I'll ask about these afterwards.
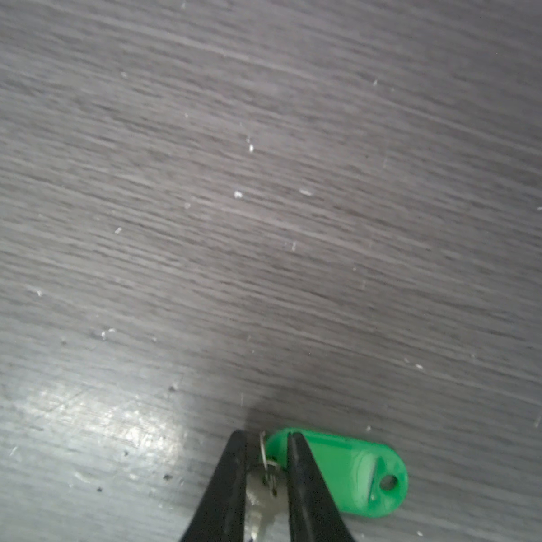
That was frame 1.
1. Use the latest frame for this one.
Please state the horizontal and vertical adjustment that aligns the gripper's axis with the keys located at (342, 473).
Shift it 2.5 centimetres right and 0.9 centimetres down.
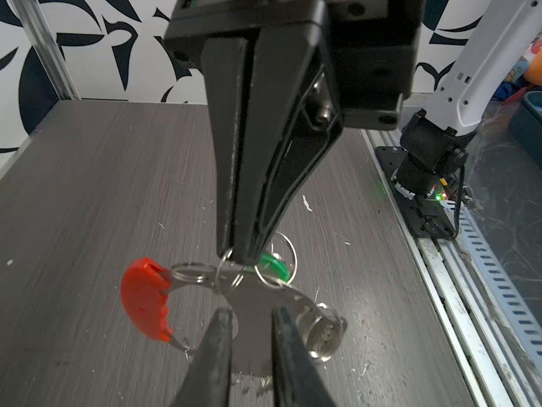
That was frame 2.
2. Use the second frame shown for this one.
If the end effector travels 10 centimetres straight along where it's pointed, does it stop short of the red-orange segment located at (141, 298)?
no
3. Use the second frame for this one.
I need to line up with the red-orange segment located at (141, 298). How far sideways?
6.0 centimetres left, more or less.
